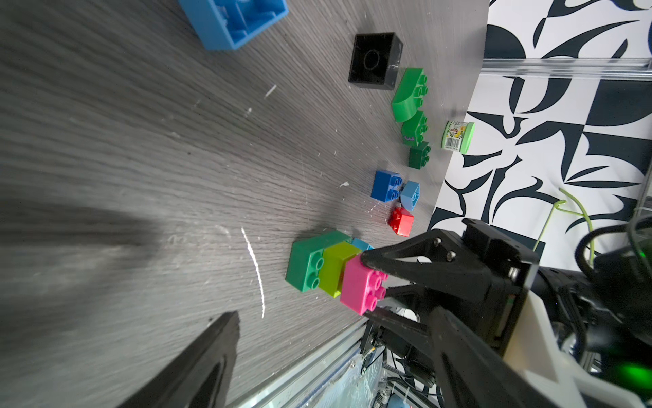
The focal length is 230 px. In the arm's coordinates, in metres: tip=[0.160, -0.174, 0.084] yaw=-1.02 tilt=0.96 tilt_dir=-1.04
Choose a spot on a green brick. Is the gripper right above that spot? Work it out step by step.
Green brick: pixel (305, 261)
Spot straight below the gripper: (230, 254)
Gap right in the image ≈ 0.045 m
Gap up in the image ≈ -0.029 m
Image right, in the arm's axes = (cos(yaw), sin(yaw)) = (cos(-1.02), sin(-1.02)) = (0.523, -0.852)
Image up, in the arm's axes = (-sin(yaw), cos(yaw)) = (0.852, 0.523)
Move = gap right * image right + gap up * image up = 0.045 * (0.523, -0.852) + (-0.029) * (0.852, 0.523) = (-0.001, -0.054) m
Target = tip + move = (0.160, -0.174) + (-0.001, -0.054) = (0.159, -0.228) m
Length of the move = sqrt((-0.001)^2 + (-0.054)^2) = 0.054 m
Lined up (within 0.02 m)? 0.054 >= 0.02, so no
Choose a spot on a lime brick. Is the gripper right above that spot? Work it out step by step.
Lime brick: pixel (337, 270)
Spot straight below the gripper: (230, 254)
Gap right in the image ≈ 0.057 m
Gap up in the image ≈ -0.036 m
Image right, in the arm's axes = (cos(yaw), sin(yaw)) = (cos(-1.02), sin(-1.02)) = (0.523, -0.852)
Image up, in the arm's axes = (-sin(yaw), cos(yaw)) = (0.852, 0.523)
Move = gap right * image right + gap up * image up = 0.057 * (0.523, -0.852) + (-0.036) * (0.852, 0.523) = (-0.001, -0.067) m
Target = tip + move = (0.160, -0.174) + (-0.001, -0.067) = (0.159, -0.241) m
Length of the move = sqrt((-0.001)^2 + (-0.067)^2) = 0.067 m
Lined up (within 0.02 m)? 0.067 >= 0.02, so no
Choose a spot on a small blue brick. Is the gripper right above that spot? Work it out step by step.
Small blue brick: pixel (386, 185)
Spot straight below the gripper: (230, 254)
Gap right in the image ≈ 0.182 m
Gap up in the image ≈ -0.023 m (as if seen from straight overhead; perspective puts the point's pixel above the landing spot)
Image right, in the arm's axes = (cos(yaw), sin(yaw)) = (cos(-1.02), sin(-1.02)) = (0.523, -0.852)
Image up, in the arm's axes = (-sin(yaw), cos(yaw)) = (0.852, 0.523)
Move = gap right * image right + gap up * image up = 0.182 * (0.523, -0.852) + (-0.023) * (0.852, 0.523) = (0.076, -0.167) m
Target = tip + move = (0.160, -0.174) + (0.076, -0.167) = (0.236, -0.341) m
Length of the move = sqrt(0.076^2 + (-0.167)^2) = 0.183 m
Lined up (within 0.02 m)? 0.183 >= 0.02, so no
